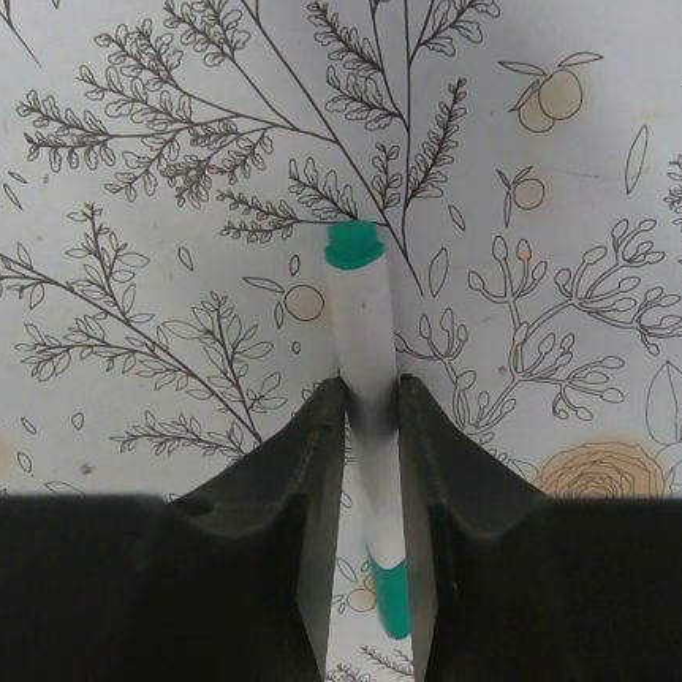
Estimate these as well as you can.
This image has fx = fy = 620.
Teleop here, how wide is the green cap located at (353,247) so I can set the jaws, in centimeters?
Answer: 1.1 cm.
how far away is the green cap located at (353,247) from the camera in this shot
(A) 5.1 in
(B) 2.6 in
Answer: (A)
